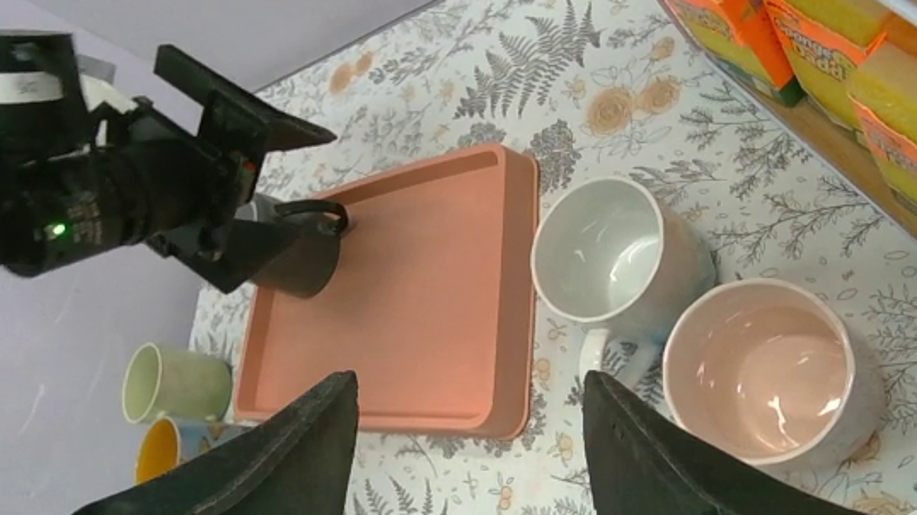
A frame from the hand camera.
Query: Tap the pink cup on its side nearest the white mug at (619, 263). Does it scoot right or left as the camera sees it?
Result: right
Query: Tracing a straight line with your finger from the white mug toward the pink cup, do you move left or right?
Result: right
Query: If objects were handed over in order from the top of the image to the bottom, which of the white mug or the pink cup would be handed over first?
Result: the white mug
